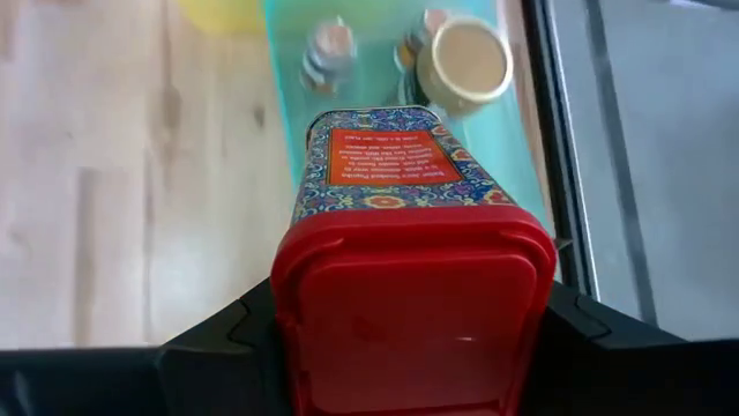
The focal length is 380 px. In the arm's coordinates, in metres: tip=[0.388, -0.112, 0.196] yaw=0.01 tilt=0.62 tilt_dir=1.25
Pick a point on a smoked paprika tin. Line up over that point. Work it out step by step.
Smoked paprika tin: at (417, 258)
Where the gripper would land: (403, 269)
Error right in the image ~ -0.013 m (measured in the arm's xy plane; from this camera angle, the point appears right of the landing spot)
Error up in the image ~ -0.001 m
Image right, in the arm's axes = (cos(yaw), sin(yaw)) = (cos(0.01), sin(0.01)) = (1.000, 0.010)
Image up, in the arm's axes = (-sin(yaw), cos(yaw)) = (-0.010, 1.000)
Move = error right * image right + error up * image up = -0.013 * (1.000, 0.010) + (-0.001) * (-0.010, 1.000) = (-0.013, -0.001) m
Goal = tip + move = (0.388, -0.112) + (-0.013, -0.001) = (0.375, -0.113) m
Length of the move = sqrt((-0.013)**2 + (-0.001)**2) = 0.013 m
Lined up before moving (within 0.02 m)? 0.013 < 0.02, so yes
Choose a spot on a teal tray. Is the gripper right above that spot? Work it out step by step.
Teal tray: at (381, 19)
Where the gripper would land: (403, 269)
Error right in the image ~ 0.044 m (measured in the arm's xy plane; from this camera angle, the point appears left of the landing spot)
Error up in the image ~ 0.241 m
Image right, in the arm's axes = (cos(yaw), sin(yaw)) = (cos(0.01), sin(0.01)) = (1.000, 0.010)
Image up, in the arm's axes = (-sin(yaw), cos(yaw)) = (-0.010, 1.000)
Move = error right * image right + error up * image up = 0.044 * (1.000, 0.010) + 0.241 * (-0.010, 1.000) = (0.042, 0.241) m
Goal = tip + move = (0.388, -0.112) + (0.042, 0.241) = (0.430, 0.129) m
Length of the move = sqrt(0.042**2 + 0.241**2) = 0.245 m
Lined up (within 0.02 m)? 0.245 >= 0.02, so no
